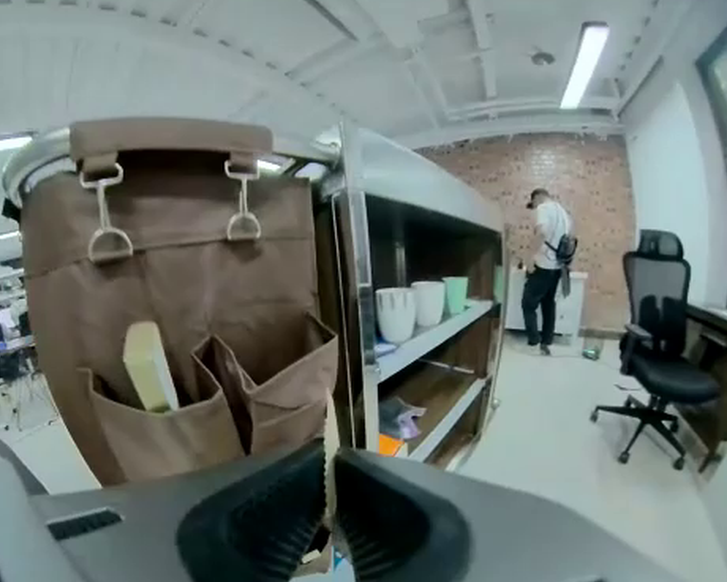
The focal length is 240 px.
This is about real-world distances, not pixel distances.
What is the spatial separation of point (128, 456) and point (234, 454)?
0.085m

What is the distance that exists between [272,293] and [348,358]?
0.117 meters

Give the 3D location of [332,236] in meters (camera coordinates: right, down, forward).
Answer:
(-0.034, -0.062, 0.266)

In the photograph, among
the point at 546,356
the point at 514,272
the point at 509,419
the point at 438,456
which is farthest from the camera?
the point at 514,272

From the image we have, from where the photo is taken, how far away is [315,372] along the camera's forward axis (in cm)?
18.7

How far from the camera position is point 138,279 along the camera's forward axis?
127 millimetres

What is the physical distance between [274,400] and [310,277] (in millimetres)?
135

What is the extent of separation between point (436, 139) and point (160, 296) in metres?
3.592

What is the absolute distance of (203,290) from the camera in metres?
0.167

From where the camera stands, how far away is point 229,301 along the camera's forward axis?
0.607 ft

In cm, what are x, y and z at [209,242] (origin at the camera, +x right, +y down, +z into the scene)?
(-12.1, -4.2, 16.8)

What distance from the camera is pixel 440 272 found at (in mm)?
925

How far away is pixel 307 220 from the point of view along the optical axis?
9.56 inches

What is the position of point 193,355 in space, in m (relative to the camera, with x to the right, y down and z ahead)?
(-0.127, 0.045, 0.147)

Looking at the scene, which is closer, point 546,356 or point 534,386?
point 534,386

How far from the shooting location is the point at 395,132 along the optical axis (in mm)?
3263

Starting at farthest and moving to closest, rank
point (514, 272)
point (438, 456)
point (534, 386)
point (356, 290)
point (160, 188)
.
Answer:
1. point (514, 272)
2. point (534, 386)
3. point (438, 456)
4. point (356, 290)
5. point (160, 188)

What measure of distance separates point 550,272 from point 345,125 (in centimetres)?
235.7

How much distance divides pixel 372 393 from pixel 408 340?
0.165m

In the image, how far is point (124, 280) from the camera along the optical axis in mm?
119

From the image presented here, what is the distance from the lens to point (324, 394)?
0.663 ft

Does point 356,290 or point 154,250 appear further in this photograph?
point 356,290

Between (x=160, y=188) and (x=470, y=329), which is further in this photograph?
(x=470, y=329)
